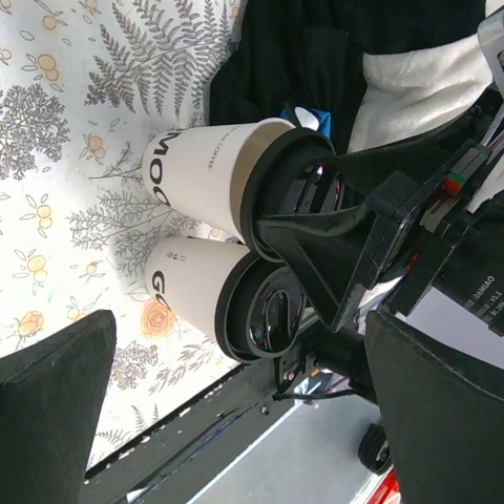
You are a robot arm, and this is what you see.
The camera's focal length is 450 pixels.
Depth of the cup near (229, 291) from the viewer?
Answer:
About 30.4 cm.
Could you work out how far sideways the hand has to go to line up with the cup near (229, 291)?
Answer:
1.1 cm to the left or so.
